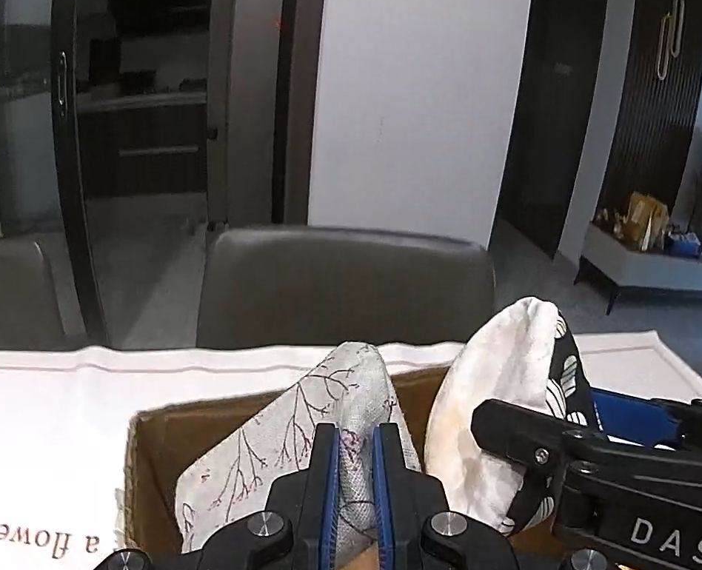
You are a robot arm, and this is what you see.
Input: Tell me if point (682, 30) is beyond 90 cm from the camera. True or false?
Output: True
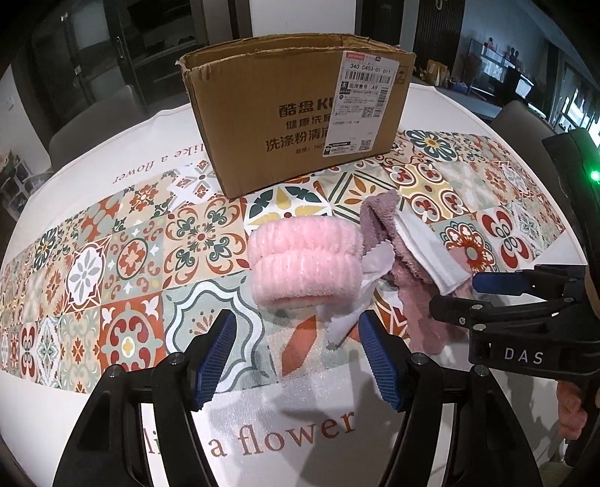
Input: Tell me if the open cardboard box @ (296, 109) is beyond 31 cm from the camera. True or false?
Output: False
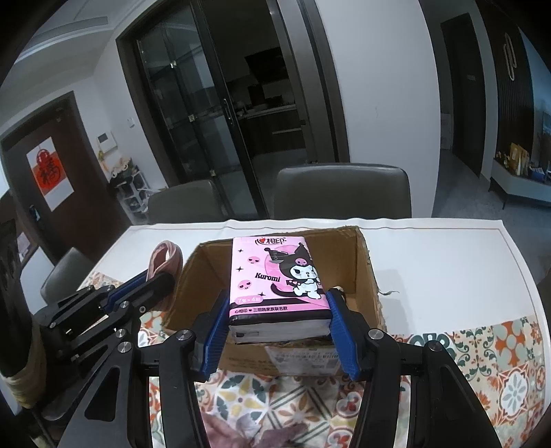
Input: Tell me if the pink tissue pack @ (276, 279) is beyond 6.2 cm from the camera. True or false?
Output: True
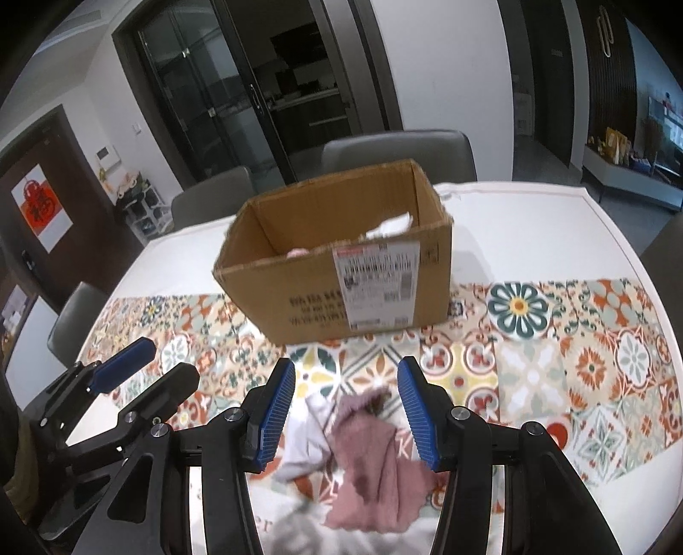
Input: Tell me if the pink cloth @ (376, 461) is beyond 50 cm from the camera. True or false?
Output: False
